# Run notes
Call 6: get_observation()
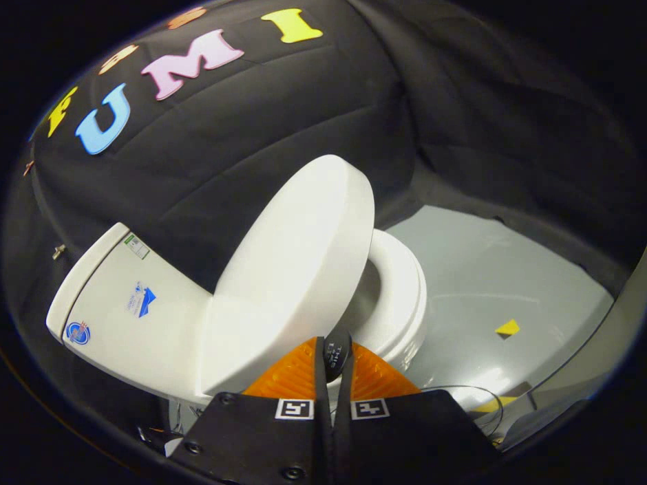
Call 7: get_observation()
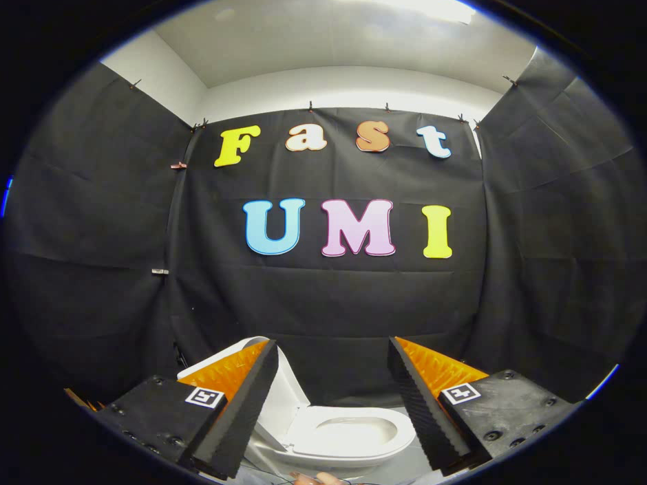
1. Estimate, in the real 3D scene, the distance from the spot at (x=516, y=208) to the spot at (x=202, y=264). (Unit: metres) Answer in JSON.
{"result_m": 1.69}
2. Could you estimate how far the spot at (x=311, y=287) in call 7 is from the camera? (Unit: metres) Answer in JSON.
{"result_m": 1.05}
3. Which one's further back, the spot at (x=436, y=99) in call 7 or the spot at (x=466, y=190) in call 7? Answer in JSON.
{"result": "spot at (x=436, y=99) in call 7"}
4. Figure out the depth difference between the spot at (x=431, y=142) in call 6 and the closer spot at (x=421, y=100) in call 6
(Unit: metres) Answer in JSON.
{"result_m": 0.13}
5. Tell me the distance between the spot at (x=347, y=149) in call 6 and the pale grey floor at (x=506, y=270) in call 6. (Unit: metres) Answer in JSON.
{"result_m": 0.72}
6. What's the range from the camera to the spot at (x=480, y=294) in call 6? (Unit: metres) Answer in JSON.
{"result_m": 0.50}
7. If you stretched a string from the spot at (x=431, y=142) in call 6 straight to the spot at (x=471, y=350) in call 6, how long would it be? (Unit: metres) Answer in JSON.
{"result_m": 0.86}
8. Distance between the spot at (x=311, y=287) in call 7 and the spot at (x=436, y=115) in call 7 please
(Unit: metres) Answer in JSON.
{"result_m": 1.67}
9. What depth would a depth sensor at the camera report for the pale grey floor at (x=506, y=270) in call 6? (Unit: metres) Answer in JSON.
{"result_m": 0.51}
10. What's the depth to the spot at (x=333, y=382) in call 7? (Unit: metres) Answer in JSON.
{"result_m": 0.96}
